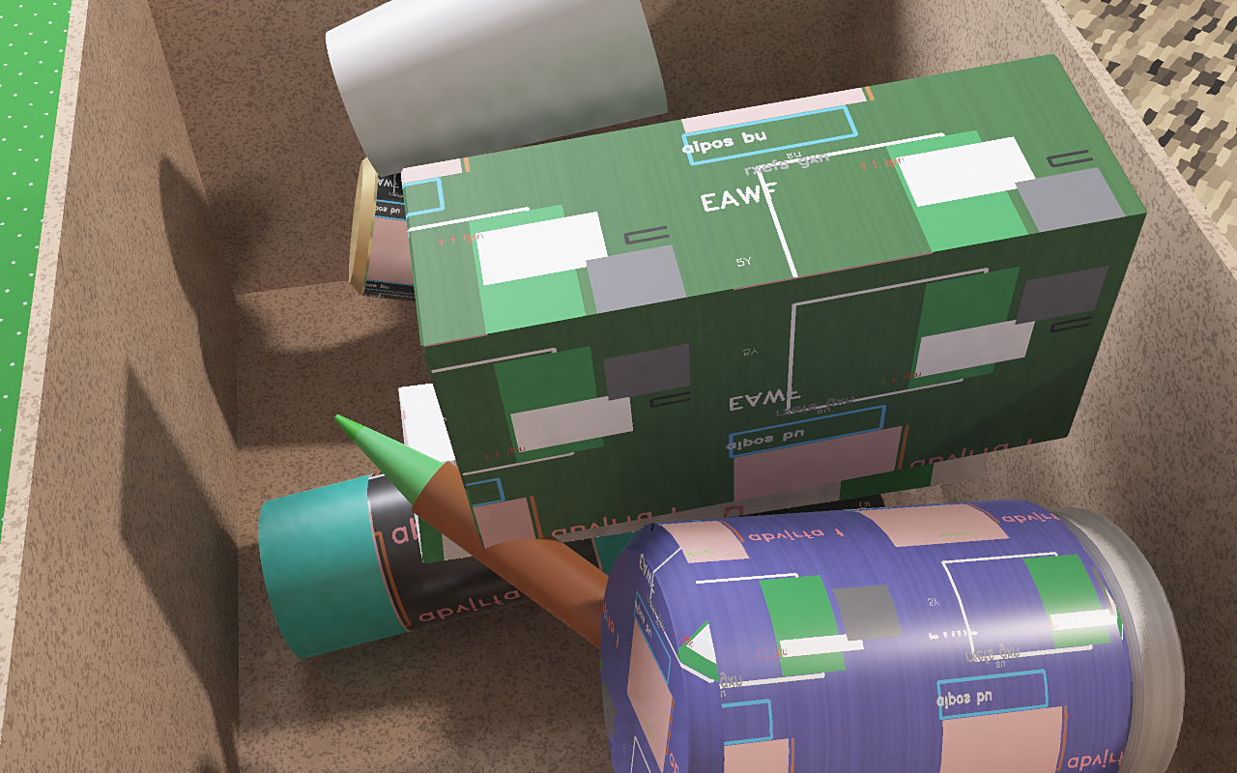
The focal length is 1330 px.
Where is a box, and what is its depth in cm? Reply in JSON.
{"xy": [767, 295], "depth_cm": 31.1}
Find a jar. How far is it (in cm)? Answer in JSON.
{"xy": [890, 644], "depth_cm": 29.7}
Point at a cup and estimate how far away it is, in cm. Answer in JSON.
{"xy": [490, 74], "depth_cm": 42.8}
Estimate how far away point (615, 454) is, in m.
0.352
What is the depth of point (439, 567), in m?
0.467
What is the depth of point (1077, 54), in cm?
39.7
